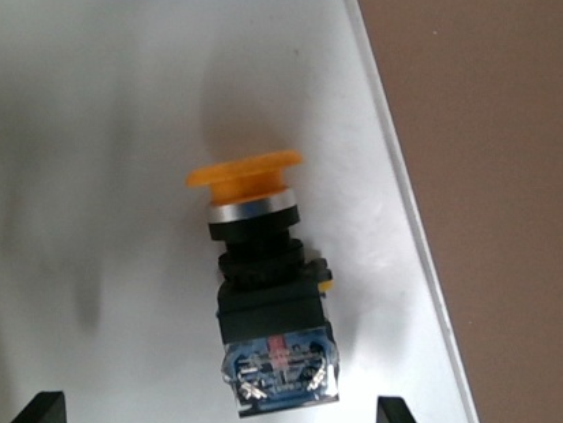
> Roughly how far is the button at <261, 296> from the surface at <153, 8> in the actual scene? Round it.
0.11 m
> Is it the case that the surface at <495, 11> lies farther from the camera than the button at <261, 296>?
yes
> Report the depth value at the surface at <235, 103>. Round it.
0.19 m
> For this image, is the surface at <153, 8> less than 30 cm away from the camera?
yes
